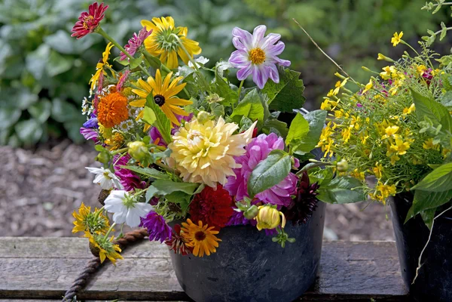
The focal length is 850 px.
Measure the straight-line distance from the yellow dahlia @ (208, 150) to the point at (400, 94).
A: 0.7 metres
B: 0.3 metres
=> B
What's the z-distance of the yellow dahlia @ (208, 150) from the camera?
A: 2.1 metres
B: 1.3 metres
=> B
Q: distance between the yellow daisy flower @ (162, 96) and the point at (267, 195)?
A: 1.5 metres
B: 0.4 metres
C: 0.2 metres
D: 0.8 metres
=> C
